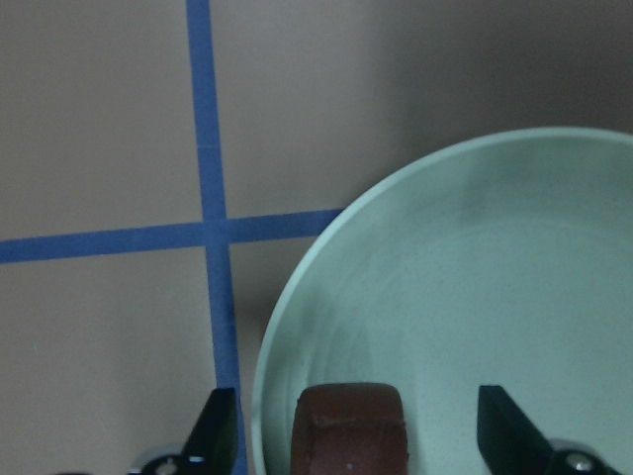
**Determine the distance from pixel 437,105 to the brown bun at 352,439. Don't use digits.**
one hundred twenty-three millimetres

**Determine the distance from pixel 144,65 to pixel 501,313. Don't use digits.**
one hundred seventy-two millimetres

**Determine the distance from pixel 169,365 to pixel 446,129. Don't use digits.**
one hundred forty-five millimetres

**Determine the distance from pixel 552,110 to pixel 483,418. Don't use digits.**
one hundred fifteen millimetres

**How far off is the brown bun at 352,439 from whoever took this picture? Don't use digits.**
one hundred thirty-six millimetres

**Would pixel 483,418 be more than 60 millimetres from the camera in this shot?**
yes

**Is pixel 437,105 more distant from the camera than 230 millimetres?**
no

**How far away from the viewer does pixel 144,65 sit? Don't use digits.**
one hundred eighty-seven millimetres

